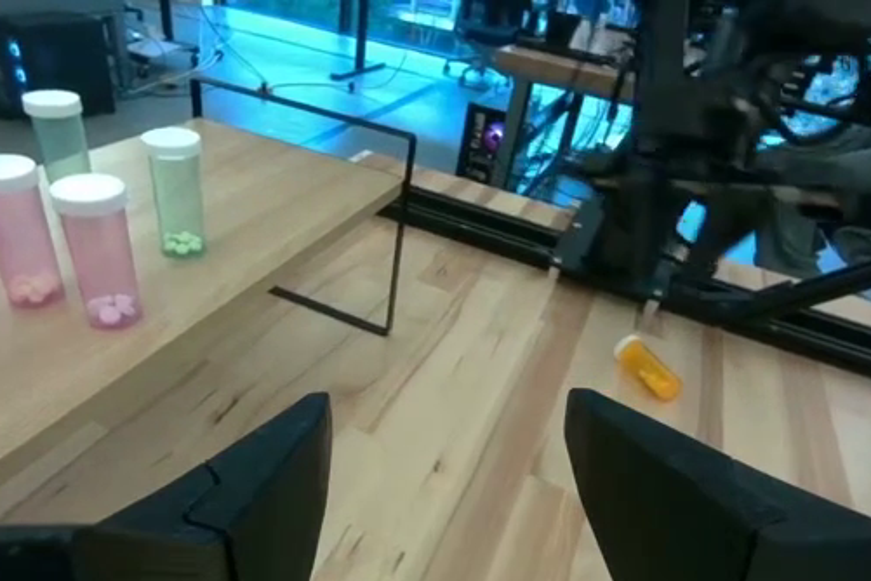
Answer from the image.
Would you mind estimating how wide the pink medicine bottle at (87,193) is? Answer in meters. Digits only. 0.024
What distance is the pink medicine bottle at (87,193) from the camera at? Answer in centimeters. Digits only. 21.4
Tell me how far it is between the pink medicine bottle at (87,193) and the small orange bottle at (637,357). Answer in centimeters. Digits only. 44.1
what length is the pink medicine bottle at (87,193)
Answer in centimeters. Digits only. 6.6
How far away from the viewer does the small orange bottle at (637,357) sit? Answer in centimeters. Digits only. 49.5
